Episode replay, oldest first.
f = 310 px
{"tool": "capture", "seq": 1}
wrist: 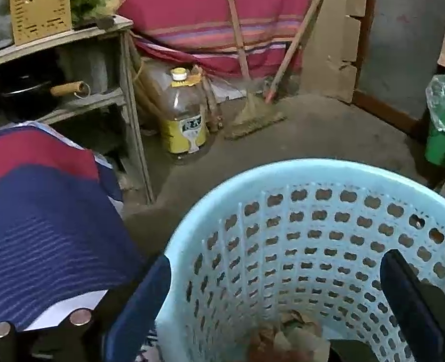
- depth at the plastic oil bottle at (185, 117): 103.5 centimetres
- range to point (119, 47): 67.1 centimetres
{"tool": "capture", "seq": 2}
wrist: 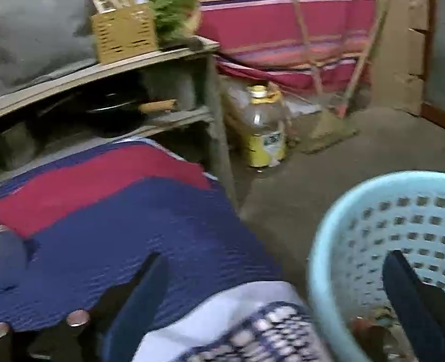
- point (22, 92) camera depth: 66.2 centimetres
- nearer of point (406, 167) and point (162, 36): point (162, 36)
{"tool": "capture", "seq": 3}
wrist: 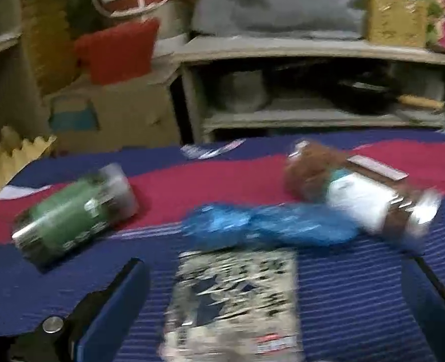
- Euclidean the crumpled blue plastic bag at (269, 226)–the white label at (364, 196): 8.2 centimetres
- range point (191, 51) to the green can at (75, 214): 53.8 centimetres
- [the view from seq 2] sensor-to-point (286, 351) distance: 15.6 centimetres
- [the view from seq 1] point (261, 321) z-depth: 34.1 centimetres
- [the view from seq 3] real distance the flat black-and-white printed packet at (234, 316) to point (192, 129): 62.9 centimetres
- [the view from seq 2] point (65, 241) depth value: 27.2 centimetres
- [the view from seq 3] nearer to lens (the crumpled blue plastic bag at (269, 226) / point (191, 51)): the crumpled blue plastic bag at (269, 226)
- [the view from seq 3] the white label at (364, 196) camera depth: 22.9 centimetres
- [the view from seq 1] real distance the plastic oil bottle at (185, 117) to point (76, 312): 99.4 centimetres
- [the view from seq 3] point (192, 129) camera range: 78.0 centimetres
